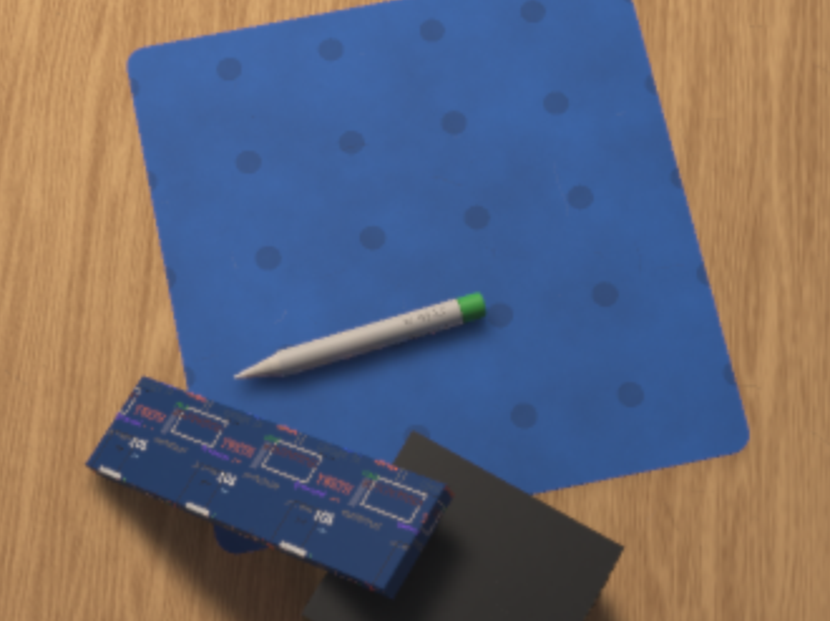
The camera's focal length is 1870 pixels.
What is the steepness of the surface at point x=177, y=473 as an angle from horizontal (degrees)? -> 32
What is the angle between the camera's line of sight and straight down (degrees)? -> 21
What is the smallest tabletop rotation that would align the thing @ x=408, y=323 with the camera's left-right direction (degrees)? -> 18
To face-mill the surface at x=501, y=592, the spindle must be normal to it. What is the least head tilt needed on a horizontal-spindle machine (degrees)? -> 90
